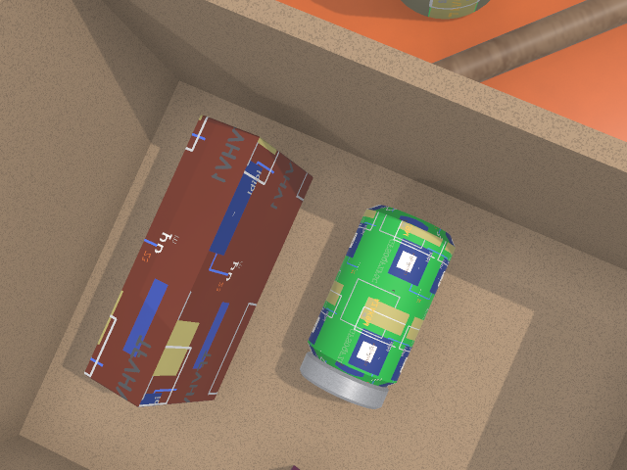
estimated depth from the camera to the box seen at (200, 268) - 393 mm
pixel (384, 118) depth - 345 mm
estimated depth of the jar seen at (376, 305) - 419 mm
